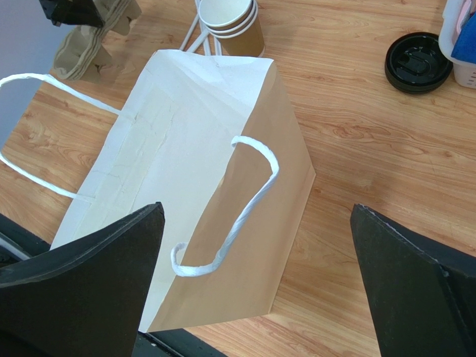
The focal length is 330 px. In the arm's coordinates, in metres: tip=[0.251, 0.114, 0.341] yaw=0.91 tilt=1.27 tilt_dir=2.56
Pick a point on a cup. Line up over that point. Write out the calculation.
Cup: pixel (228, 9)
Spot straight below the gripper: (323, 270)
Offset right in the image ≈ -0.098 m
Offset up in the image ≈ 0.369 m
Image right, in the arm's axes = (cos(yaw), sin(yaw)) = (cos(0.91), sin(0.91)) = (0.614, 0.790)
Image up, in the arm's axes = (-sin(yaw), cos(yaw)) = (-0.790, 0.614)
Move = offset right · image right + offset up · image up = -0.098 · (0.614, 0.790) + 0.369 · (-0.790, 0.614) = (-0.352, 0.149) m
New position = tip + move = (0.251, 0.114) + (-0.352, 0.149) = (-0.101, 0.263) m
Length of the move = √((-0.352)² + 0.149²) = 0.382 m
Already lined up (within 0.02 m)? 0.382 ≥ 0.02, so no
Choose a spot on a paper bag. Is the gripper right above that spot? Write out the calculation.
Paper bag: pixel (170, 148)
Spot straight below the gripper: (323, 270)
Offset right in the image ≈ -0.127 m
Offset up in the image ≈ 0.109 m
Image right, in the arm's axes = (cos(yaw), sin(yaw)) = (cos(0.91), sin(0.91)) = (0.614, 0.790)
Image up, in the arm's axes = (-sin(yaw), cos(yaw)) = (-0.790, 0.614)
Move = offset right · image right + offset up · image up = -0.127 · (0.614, 0.790) + 0.109 · (-0.790, 0.614) = (-0.164, -0.033) m
New position = tip + move = (0.251, 0.114) + (-0.164, -0.033) = (0.087, 0.081) m
Length of the move = √((-0.164)² + (-0.033)²) = 0.167 m
Lined up (within 0.02 m)? 0.167 ≥ 0.02, so no
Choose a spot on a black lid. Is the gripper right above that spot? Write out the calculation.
Black lid: pixel (417, 65)
Spot straight below the gripper: (323, 270)
Offset right in the image ≈ 0.160 m
Offset up in the image ≈ 0.279 m
Image right, in the arm's axes = (cos(yaw), sin(yaw)) = (cos(0.91), sin(0.91)) = (0.614, 0.790)
Image up, in the arm's axes = (-sin(yaw), cos(yaw)) = (-0.790, 0.614)
Move = offset right · image right + offset up · image up = 0.160 · (0.614, 0.790) + 0.279 · (-0.790, 0.614) = (-0.122, 0.298) m
New position = tip + move = (0.251, 0.114) + (-0.122, 0.298) = (0.129, 0.412) m
Length of the move = √((-0.122)² + 0.298²) = 0.322 m
Lined up (within 0.02 m)? 0.322 ≥ 0.02, so no
